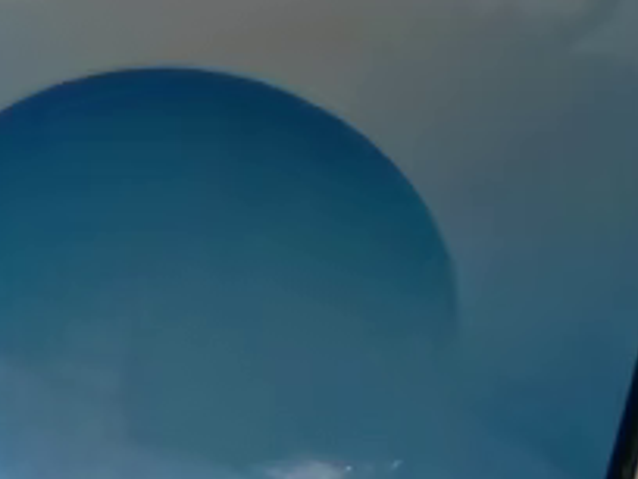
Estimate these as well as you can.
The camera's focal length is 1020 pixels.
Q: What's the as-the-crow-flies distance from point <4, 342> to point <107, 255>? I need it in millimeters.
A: 11 mm.
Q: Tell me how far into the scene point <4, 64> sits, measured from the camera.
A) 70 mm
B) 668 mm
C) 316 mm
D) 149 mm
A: A)
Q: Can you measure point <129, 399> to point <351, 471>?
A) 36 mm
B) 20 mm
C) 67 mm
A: B)
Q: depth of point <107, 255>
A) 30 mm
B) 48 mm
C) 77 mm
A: C)
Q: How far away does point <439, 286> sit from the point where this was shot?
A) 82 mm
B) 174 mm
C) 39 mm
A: A)
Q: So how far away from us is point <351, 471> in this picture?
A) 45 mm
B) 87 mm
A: B)
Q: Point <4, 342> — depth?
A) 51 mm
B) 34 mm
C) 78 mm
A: C)
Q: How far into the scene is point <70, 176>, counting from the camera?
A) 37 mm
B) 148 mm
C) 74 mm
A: C)
